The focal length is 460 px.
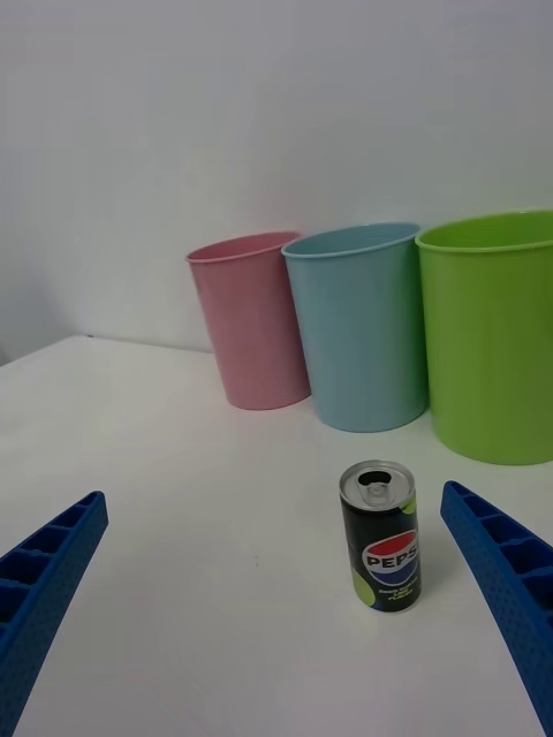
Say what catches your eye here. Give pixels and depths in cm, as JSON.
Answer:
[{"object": "can", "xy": [381, 536], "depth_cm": 30.1}]

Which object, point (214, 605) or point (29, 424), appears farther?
point (29, 424)

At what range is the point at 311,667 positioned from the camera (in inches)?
12.15

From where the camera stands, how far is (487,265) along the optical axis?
0.375 meters

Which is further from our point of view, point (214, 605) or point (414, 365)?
point (414, 365)

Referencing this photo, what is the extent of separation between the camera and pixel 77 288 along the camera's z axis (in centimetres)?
108.4

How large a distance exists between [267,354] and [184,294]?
33.4 centimetres

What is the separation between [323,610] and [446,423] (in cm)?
24.1

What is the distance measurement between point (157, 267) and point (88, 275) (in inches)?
9.81

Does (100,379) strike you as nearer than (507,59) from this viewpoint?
No

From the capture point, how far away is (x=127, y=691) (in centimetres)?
31.7

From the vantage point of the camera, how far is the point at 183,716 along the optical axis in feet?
0.966

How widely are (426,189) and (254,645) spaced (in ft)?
1.664

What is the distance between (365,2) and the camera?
48.9cm

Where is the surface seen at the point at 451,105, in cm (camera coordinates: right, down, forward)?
(19.4, -28.9, 48.5)

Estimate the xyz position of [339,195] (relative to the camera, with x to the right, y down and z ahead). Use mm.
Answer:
(90, -236, 603)

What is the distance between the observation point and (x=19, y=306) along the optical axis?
1.321 metres

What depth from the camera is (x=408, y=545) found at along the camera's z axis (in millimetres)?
310
